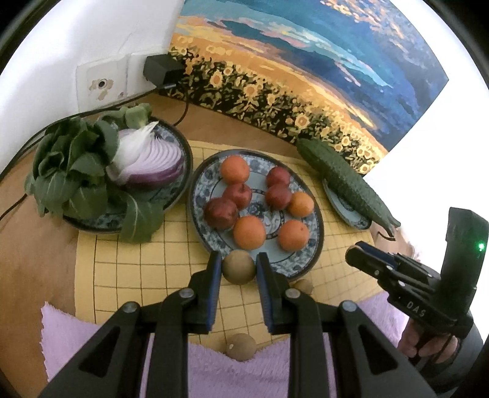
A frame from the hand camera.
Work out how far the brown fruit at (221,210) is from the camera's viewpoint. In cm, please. 16.7 cm
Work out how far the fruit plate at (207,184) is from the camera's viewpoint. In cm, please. 21.0 cm
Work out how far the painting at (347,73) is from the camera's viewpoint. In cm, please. 21.0 cm
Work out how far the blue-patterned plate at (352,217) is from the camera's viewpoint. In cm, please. 29.8 cm
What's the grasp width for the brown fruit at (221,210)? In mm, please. 31 mm
